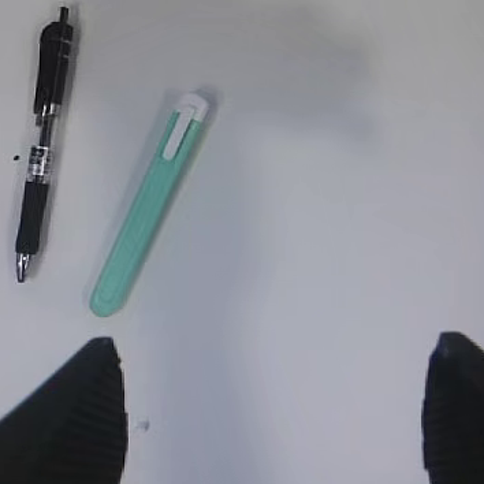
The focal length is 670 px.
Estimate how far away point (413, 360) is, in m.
0.354
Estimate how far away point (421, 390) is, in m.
0.354
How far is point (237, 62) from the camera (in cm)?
35.7
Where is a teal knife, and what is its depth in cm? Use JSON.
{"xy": [152, 224], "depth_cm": 35.2}
